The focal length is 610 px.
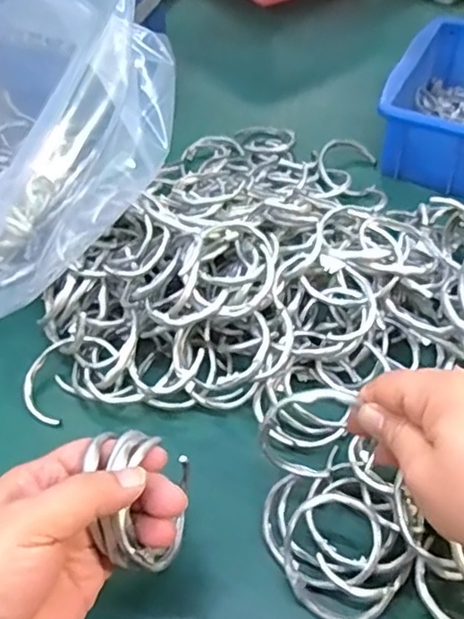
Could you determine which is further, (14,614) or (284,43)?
(284,43)

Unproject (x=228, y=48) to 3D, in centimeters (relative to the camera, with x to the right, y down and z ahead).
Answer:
(-0.4, -29.7, 69.3)

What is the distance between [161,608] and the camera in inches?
13.33

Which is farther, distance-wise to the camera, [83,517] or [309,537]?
[309,537]

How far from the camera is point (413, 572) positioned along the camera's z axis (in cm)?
32.0

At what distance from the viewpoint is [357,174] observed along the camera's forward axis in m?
0.551

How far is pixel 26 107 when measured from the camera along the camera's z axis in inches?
23.96

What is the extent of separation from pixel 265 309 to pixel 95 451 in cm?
15.1

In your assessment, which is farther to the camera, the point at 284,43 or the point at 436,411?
the point at 284,43

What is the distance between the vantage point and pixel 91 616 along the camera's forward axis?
1.114ft

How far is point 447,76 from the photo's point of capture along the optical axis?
1.985ft

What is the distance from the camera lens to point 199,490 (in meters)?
0.382

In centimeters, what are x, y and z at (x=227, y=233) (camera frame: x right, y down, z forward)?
(-0.3, -5.1, 41.6)

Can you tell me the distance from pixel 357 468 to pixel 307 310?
0.109 m

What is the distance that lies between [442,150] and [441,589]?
333 mm

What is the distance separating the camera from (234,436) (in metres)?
0.396

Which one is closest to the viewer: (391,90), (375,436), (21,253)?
(375,436)

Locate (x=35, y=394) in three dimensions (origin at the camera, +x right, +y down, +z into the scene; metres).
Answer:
(-0.131, 0.056, 0.415)

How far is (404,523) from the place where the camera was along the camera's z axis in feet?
1.074

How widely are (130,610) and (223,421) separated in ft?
0.397

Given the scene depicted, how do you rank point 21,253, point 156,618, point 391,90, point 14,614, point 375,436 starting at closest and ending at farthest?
1. point 14,614
2. point 375,436
3. point 156,618
4. point 21,253
5. point 391,90

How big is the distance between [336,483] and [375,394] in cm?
9.0

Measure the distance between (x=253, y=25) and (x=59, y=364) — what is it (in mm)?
505
